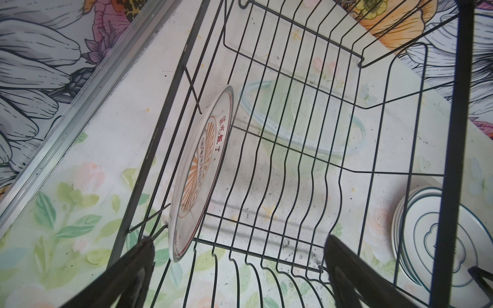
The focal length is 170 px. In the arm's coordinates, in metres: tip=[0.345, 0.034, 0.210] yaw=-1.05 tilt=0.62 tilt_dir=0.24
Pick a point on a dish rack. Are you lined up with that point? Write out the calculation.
Dish rack: pixel (293, 138)
Where the gripper would land, going straight down: (215, 197)
Error right in the image: about 0.141 m
Error up in the image: about 0.095 m
Image right, in the arm's axes = (cos(yaw), sin(yaw)) = (cos(-1.05), sin(-1.05)) = (0.498, -0.867)
Image up, in the arm's axes = (-sin(yaw), cos(yaw)) = (0.867, 0.498)
Move = error right * image right + error up * image up = 0.141 * (0.498, -0.867) + 0.095 * (0.867, 0.498) = (0.153, -0.075) m
Goal = tip + move = (0.345, 0.034) + (0.153, -0.075) = (0.498, -0.041) m
Distance to move = sqrt(0.153^2 + (-0.075)^2) = 0.170 m
Lined up (within 0.02 m)? 0.170 >= 0.02, so no
